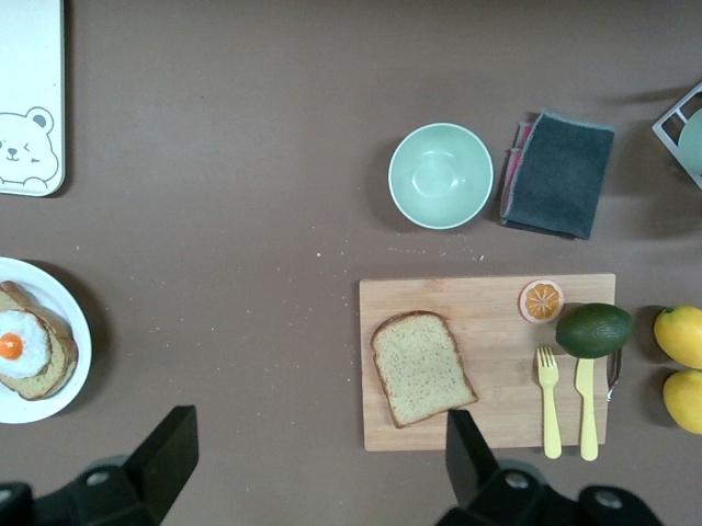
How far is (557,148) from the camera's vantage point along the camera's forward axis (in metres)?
0.511

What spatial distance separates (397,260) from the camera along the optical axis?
0.553 meters

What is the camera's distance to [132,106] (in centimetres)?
53.3

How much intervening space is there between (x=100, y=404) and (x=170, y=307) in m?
0.180

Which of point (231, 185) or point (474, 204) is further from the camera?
point (231, 185)

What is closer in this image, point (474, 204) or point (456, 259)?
point (474, 204)

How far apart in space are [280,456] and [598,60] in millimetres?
664

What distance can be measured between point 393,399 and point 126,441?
0.384 metres

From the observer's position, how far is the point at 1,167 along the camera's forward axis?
21.33 inches

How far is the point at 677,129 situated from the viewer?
52.1 centimetres

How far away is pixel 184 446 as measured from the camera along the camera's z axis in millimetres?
140

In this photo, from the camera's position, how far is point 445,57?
0.518m

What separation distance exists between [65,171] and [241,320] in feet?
0.980

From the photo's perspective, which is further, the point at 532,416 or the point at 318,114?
the point at 532,416

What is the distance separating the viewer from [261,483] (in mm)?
604

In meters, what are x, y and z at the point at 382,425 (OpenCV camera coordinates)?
(0.038, 0.218, 0.572)

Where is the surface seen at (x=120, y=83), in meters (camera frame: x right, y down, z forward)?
(-0.294, -0.228, 0.529)

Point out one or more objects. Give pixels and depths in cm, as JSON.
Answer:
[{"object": "white plate", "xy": [74, 319], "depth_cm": 54.5}]
